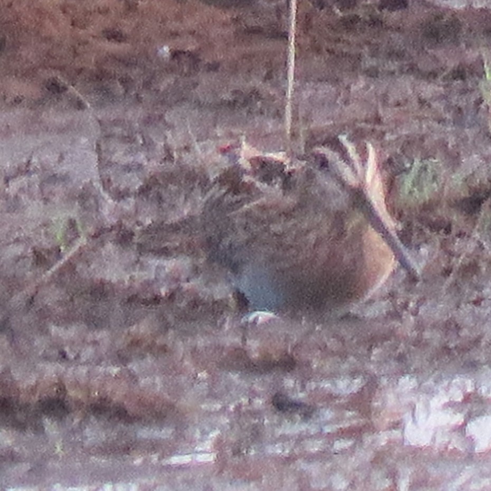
**Question:** the bird, width
Report lengths in cm.
**Answer:** I'd say 10.4cm.

**Question:** At what distance from the camera does the bird appear, in cm?
**Answer:** Roughly 92.8cm.

